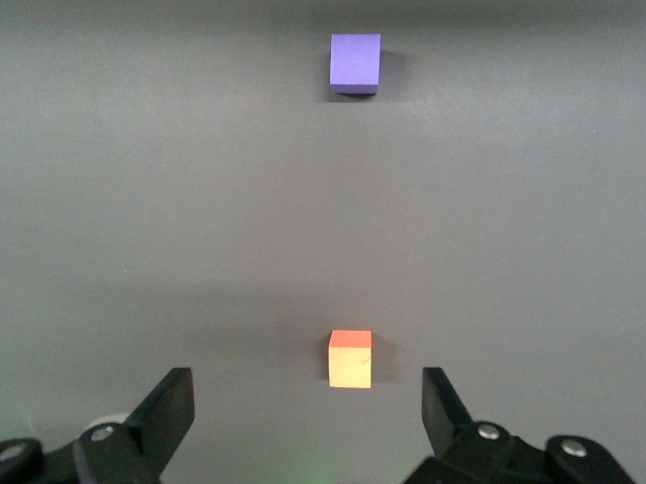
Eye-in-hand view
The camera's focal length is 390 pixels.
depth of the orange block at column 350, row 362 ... 22 inches
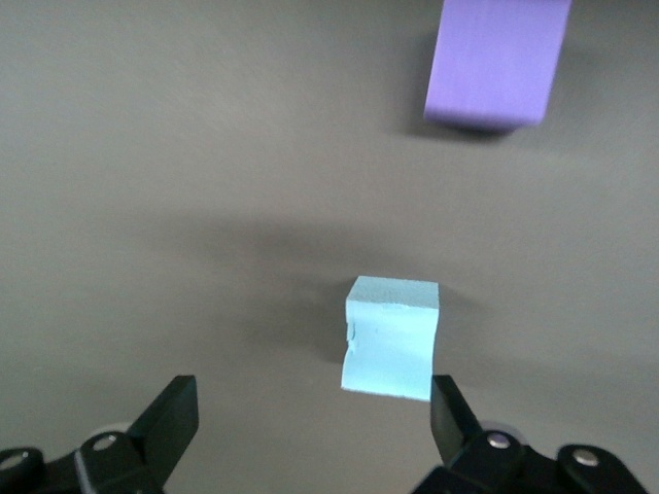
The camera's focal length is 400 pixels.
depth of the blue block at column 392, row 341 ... 10 inches
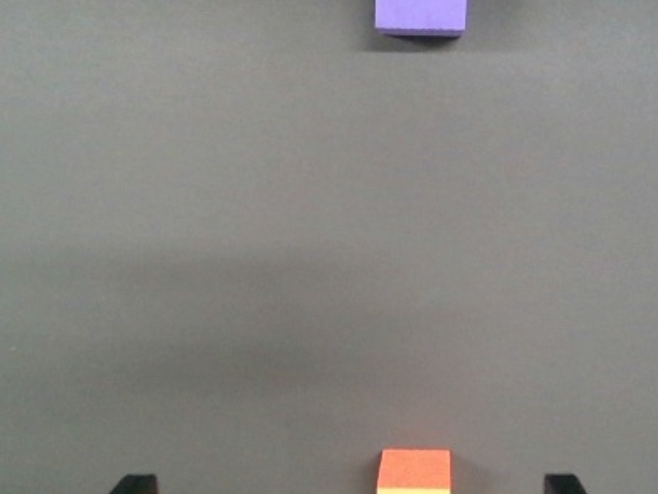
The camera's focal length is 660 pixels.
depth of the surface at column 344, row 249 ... 22 inches
